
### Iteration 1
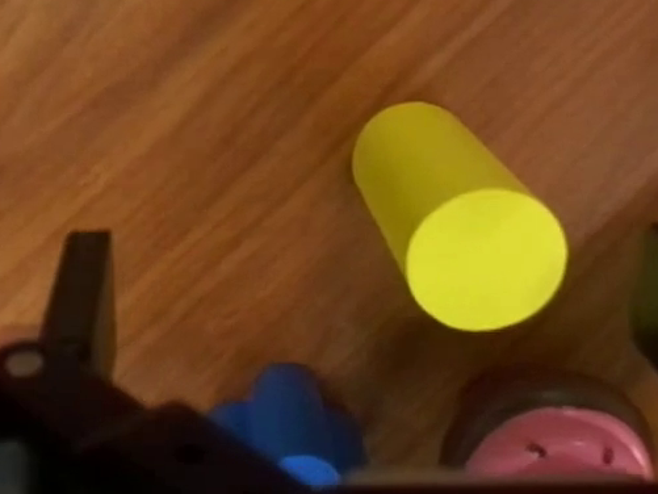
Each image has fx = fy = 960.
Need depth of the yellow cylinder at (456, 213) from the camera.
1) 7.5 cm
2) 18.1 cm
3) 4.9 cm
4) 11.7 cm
2
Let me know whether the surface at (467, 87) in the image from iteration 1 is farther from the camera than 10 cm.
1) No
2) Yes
2

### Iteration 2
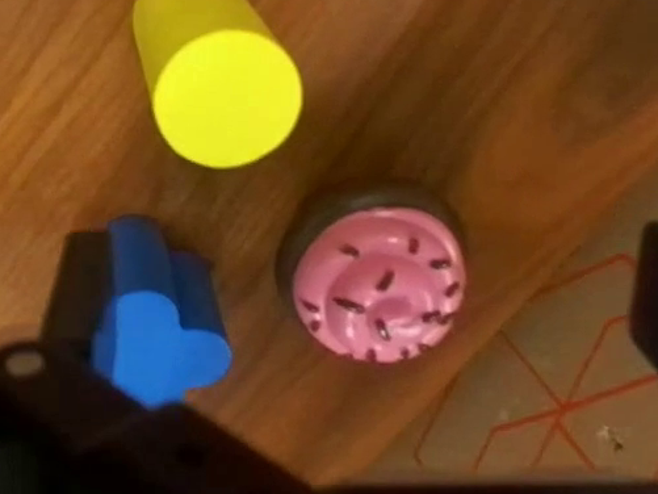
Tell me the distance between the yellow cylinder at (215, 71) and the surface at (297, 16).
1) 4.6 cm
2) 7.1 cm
2
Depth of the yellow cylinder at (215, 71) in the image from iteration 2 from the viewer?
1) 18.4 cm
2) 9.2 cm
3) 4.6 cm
1
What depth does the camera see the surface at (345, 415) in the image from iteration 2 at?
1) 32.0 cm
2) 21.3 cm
1
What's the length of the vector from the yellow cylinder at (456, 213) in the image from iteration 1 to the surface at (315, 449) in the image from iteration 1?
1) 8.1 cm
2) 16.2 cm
1
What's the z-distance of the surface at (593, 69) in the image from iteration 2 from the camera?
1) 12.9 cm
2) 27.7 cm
2
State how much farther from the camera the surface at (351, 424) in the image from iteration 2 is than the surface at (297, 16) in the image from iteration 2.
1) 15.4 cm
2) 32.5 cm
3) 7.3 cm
3
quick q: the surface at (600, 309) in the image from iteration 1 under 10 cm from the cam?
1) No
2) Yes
1
